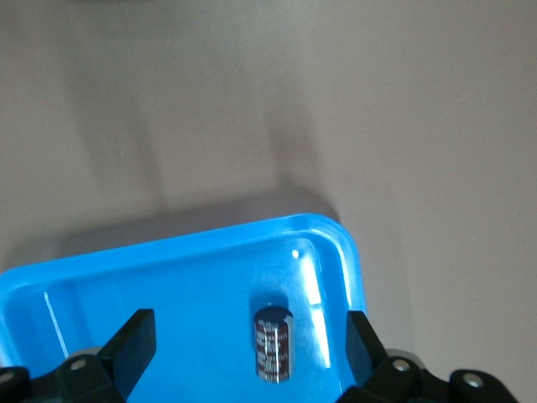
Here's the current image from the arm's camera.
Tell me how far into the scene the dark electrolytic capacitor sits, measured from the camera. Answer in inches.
9.1

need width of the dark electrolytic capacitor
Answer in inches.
1.1

